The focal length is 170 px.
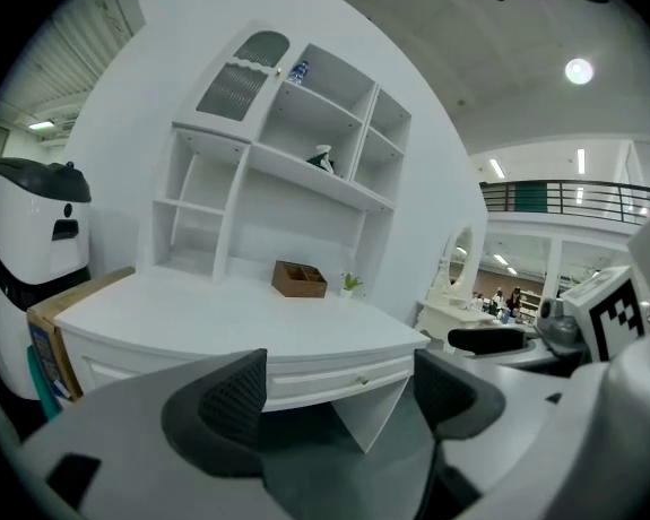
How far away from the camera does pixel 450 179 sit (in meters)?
1.263

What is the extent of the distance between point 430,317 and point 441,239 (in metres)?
0.701

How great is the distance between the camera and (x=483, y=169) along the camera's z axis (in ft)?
10.739

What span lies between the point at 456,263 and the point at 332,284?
4.806 feet

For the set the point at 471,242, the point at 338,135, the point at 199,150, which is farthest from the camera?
the point at 471,242

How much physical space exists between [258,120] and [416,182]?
3.491 ft

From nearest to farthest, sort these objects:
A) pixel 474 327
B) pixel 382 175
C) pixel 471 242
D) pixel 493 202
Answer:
pixel 382 175, pixel 474 327, pixel 471 242, pixel 493 202

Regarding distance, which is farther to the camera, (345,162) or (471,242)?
(471,242)

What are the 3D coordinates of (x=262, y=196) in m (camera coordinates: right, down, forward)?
(-0.308, -0.316, 0.808)

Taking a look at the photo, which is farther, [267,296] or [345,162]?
[345,162]

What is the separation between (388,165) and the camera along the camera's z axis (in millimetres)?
885

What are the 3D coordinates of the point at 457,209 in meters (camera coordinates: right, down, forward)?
(1.291, -0.520, 1.383)

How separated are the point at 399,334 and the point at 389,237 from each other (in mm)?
482

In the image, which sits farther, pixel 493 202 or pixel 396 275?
pixel 493 202

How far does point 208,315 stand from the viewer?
13.68 inches

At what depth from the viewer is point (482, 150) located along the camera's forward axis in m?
3.016

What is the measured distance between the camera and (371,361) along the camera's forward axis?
15.66 inches

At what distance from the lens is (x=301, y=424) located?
72.0cm

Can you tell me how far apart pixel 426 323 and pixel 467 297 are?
108.0 cm

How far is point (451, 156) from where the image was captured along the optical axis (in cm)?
123.6

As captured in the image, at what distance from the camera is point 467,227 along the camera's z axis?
1.416 m

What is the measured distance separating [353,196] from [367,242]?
0.280 metres

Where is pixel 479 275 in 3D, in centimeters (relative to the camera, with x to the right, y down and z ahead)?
(522.6, 45.5, 447.3)
